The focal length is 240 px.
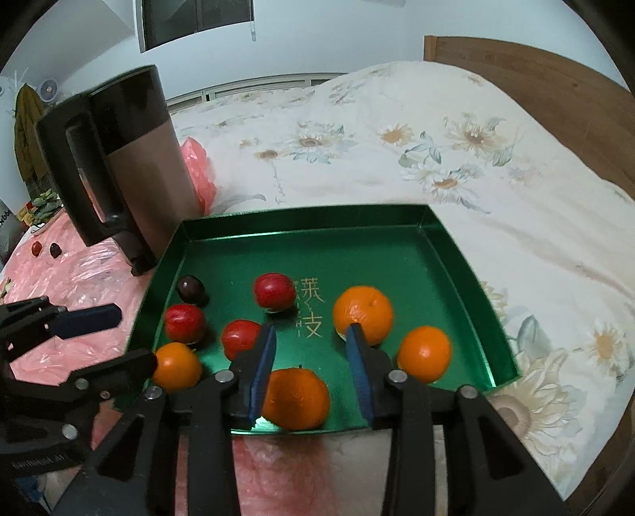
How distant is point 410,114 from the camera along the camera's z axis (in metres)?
0.475

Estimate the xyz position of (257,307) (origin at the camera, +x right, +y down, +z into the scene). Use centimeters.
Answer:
(-4.6, 3.6, 20.8)

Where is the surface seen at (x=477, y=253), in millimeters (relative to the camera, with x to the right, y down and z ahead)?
(193, -14, 236)

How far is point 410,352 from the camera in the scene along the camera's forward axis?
14.4cm

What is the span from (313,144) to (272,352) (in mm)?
461

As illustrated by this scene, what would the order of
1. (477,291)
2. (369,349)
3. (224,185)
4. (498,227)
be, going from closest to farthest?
1. (369,349)
2. (477,291)
3. (498,227)
4. (224,185)

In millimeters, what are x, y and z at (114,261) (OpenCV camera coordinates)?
(-286, -7, 270)

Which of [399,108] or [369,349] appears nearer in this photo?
[369,349]

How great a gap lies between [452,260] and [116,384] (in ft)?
0.926

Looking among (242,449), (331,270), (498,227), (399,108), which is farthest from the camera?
(399,108)

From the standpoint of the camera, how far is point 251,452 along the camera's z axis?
0.122m

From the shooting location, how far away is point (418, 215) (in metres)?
0.275

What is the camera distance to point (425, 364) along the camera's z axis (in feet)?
0.442

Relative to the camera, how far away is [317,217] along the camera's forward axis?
0.270 metres

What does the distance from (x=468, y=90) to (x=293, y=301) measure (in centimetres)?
73.6

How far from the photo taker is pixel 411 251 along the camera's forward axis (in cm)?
25.3

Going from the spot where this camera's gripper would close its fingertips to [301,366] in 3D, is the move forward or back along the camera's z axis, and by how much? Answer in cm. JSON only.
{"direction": "forward", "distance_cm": 4.1}

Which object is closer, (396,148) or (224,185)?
(224,185)

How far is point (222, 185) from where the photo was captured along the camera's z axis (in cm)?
36.2

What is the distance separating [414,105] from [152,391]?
0.697m

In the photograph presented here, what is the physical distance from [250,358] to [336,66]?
2066mm

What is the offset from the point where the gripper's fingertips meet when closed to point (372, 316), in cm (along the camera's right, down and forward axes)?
(4.1, -0.3, 3.1)

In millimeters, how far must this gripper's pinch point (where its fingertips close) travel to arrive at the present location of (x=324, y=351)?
58

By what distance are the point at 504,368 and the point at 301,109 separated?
2.832 feet

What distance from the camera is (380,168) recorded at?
381mm

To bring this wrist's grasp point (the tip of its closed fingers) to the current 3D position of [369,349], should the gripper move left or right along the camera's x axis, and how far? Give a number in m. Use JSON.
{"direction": "right", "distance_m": 0.023}
